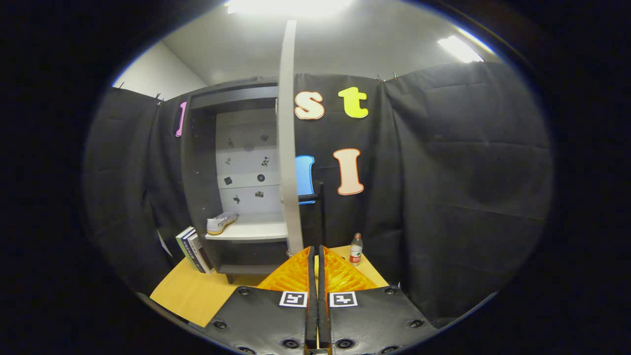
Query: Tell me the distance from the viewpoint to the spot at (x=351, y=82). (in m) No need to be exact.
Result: around 0.82 meters
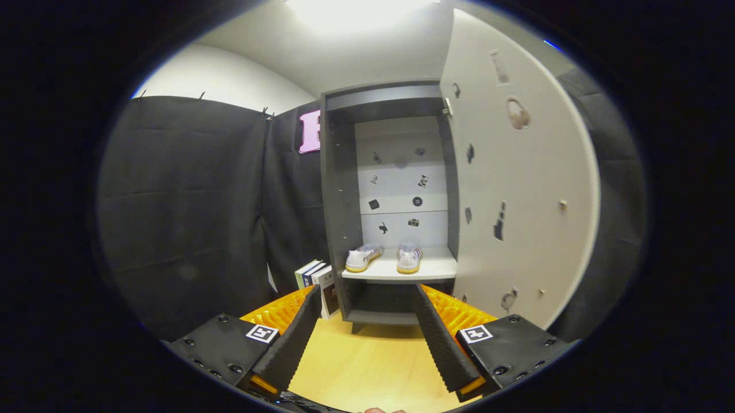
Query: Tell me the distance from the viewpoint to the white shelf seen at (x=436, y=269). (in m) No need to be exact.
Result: around 0.49 meters
